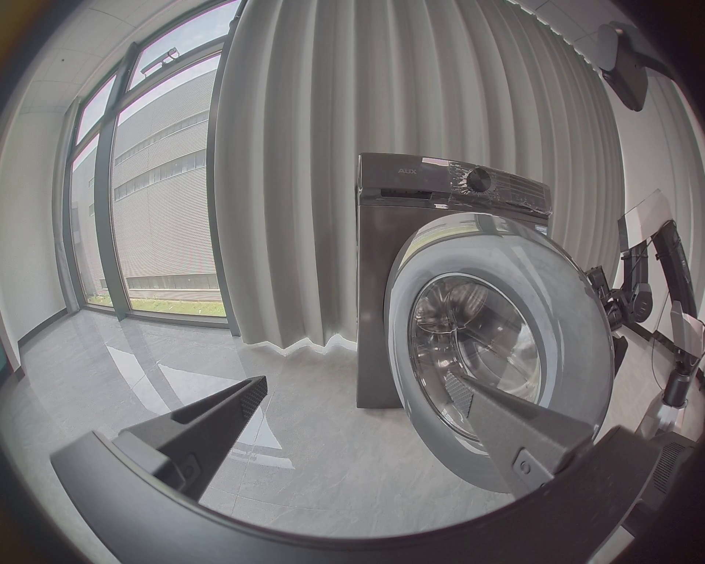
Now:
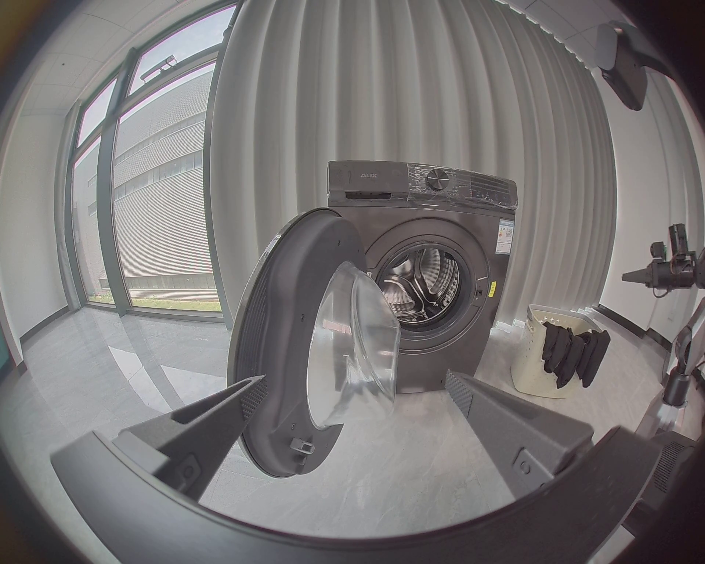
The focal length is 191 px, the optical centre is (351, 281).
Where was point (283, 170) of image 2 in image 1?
[296, 165]
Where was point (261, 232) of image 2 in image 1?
[270, 232]
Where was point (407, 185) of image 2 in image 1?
[448, 184]
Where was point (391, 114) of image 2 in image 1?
[412, 110]
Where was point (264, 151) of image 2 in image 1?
[275, 144]
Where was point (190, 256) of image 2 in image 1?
[193, 256]
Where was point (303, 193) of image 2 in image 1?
[318, 192]
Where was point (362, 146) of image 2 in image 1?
[382, 143]
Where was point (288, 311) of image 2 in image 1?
moved
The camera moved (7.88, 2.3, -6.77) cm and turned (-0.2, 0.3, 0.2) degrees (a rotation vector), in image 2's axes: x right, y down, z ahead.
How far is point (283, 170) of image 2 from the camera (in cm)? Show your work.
In image 1: (296, 165)
Lens distortion: too large to triangulate
Depth by eye ≈ 81.6 cm
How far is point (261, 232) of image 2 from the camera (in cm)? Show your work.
In image 1: (270, 232)
Lens distortion: too large to triangulate
Depth by eye ≈ 86.6 cm
